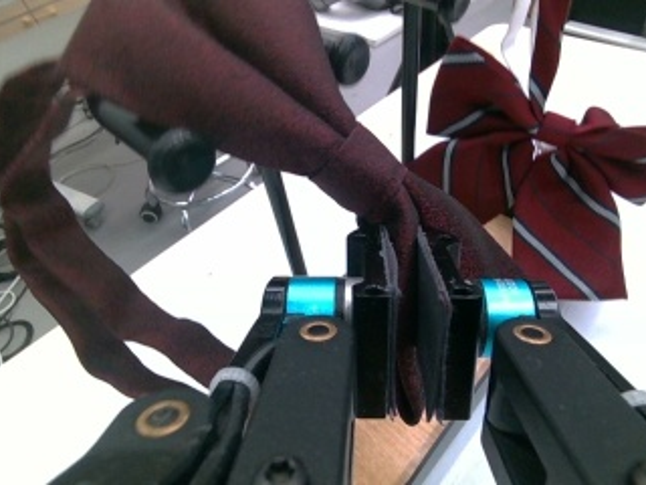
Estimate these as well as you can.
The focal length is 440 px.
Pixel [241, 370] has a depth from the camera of 7.0 cm.
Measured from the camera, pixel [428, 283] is 8.4 cm away.
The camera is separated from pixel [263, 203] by 37.5 cm.
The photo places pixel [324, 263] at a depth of 31.5 cm.
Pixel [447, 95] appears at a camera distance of 22.1 cm.
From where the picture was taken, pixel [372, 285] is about 8.3 cm away.
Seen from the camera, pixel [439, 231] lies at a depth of 9.4 cm.
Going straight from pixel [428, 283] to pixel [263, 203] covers 30.2 cm.
